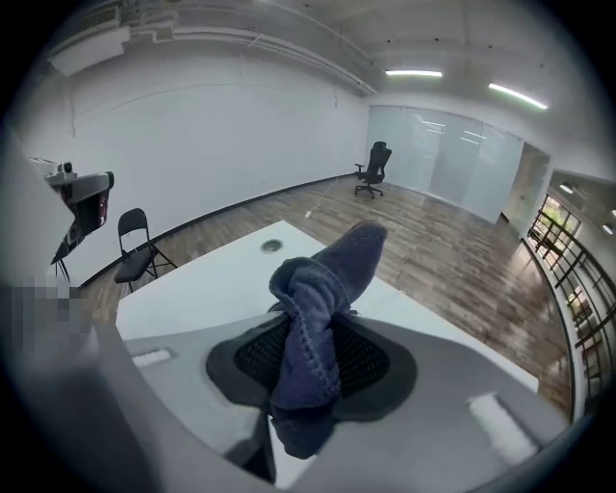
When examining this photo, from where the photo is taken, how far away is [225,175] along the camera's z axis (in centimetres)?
208.4

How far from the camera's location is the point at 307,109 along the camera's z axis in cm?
235.6

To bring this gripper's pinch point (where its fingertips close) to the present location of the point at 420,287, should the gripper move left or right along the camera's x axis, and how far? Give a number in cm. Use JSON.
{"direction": "right", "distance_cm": 98.3}

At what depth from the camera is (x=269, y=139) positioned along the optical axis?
7.396 feet

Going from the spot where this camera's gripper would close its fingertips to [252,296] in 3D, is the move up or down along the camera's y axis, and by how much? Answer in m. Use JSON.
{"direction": "down", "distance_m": 0.055}

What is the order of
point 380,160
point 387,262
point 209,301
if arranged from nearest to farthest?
1. point 209,301
2. point 387,262
3. point 380,160

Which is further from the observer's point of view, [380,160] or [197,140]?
[380,160]

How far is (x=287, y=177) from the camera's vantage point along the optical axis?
2872mm

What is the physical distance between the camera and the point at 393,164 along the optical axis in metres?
3.495

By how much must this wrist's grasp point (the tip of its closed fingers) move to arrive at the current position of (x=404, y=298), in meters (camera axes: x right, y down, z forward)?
(0.197, 0.062, 0.153)

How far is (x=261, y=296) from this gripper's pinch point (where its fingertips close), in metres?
0.201

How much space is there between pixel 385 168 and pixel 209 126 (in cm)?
427.9

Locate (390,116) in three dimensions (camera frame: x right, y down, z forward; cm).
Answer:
(210.2, -339.7, 290.0)

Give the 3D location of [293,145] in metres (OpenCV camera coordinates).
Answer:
(-0.384, -1.960, 2.605)

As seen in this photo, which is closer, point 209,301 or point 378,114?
point 209,301

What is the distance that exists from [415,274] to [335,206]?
1619mm

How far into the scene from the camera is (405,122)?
2718 mm

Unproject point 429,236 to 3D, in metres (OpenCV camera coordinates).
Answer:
(1.633, -0.093, 1.701)

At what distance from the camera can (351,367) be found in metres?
0.067

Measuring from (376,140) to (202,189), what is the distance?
4476 millimetres

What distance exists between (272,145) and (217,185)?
122.9 centimetres

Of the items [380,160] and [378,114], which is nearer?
[380,160]

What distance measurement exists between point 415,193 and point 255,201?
3.857 m

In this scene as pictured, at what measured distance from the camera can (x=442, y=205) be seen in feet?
8.685

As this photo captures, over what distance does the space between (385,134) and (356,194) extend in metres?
2.306

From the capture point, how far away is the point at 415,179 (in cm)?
324.9

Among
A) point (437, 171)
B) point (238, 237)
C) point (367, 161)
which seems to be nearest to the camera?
point (238, 237)
